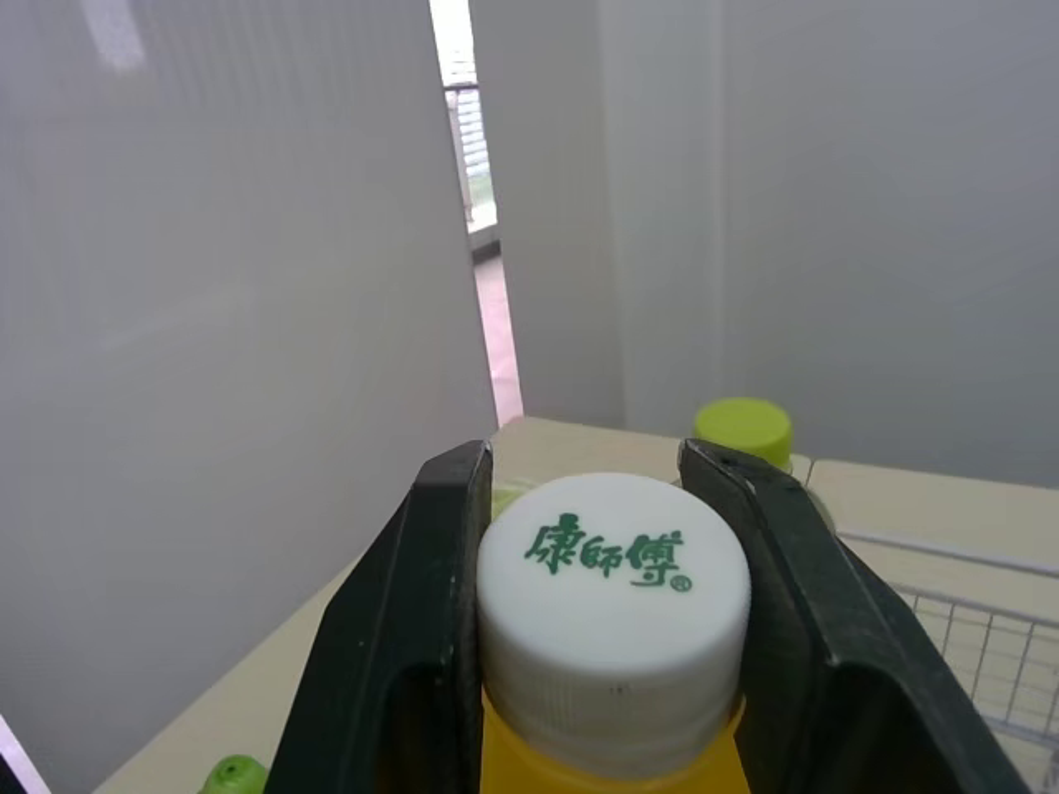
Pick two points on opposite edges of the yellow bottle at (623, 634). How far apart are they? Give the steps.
Actual span ≈ 2.7 cm
Endpoints: (480, 634), (743, 634)
Apparent span = 743 − 480 = 263 px
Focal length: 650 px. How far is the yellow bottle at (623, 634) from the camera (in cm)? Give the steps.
Depth = focal length × actual span / apparent span = 650 × 2.7 / 263 = 6.7 cm
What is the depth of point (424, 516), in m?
0.07
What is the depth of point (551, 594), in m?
0.07
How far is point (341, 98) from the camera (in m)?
0.69
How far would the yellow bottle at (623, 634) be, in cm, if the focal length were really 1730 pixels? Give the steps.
Depth = focal length × actual span / apparent span = 1730 × 2.7 / 263 = 17.8 cm
